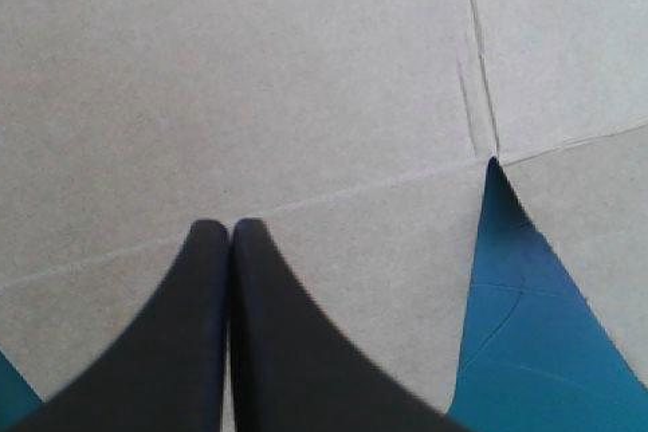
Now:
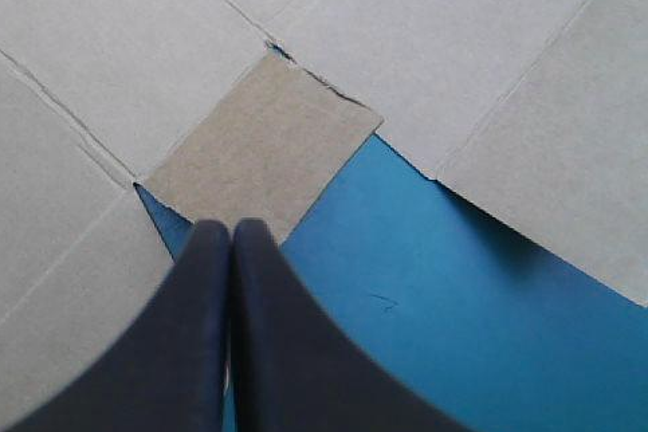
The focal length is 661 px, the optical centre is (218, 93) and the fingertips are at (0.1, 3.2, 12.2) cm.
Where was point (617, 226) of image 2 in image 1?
out of view
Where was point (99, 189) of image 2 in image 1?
[447, 138]
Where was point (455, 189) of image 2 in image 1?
out of view
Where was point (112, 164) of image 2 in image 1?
[481, 115]
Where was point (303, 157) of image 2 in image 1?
out of view
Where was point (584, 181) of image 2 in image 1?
out of view
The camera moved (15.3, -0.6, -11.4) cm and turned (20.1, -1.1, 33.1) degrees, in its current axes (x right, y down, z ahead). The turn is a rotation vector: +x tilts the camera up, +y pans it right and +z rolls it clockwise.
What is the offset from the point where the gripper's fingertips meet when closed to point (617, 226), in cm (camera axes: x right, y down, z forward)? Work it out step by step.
In image 1: out of view, so can't triangulate
Depth by eye ~ 28.0 cm
Right of the camera ~ 16.7 cm
Down from the camera ~ 5.6 cm
From the fingertips = (right, down, depth) - fingertips = (16.7, 5.6, 28.0) - (0.1, 3.2, 12.2) = (16.6, 2.4, 15.8) cm
Between the fingers? no
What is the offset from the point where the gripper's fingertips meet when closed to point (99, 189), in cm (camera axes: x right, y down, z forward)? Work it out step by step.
In image 1: (447, 138)
Lens distortion: small
Without the rotation = (447, 138) rotated by (-20.1, 1.1, -33.1) degrees = (527, 223)
Disparity in x = 527 - 99 = 428 px
Pixels from centre = 527 - 218 = 309 px
Depth = (focal length * move right - pixels from centre * move ahead) / disparity = (661 * 15.3 - 309 * (-11.4)) / 428 = (10113.3 - (-3522.6)) / 428 = 13635.9 / 428 = 31.9 cm
Right of the camera = (x - centre x) * depth / focal length = (99 - 218) * 31.9 / 661 = -5.7 cm
Down from the camera = (y - centre y) * depth / focal length = (189 - 93) * 31.9 / 661 = 4.6 cm
From the fingertips = (right, down, depth) - fingertips = (-5.7, 4.6, 31.9) - (0.1, 3.2, 12.2) = (-5.8, 1.4, 19.7) cm
Between the fingers? no
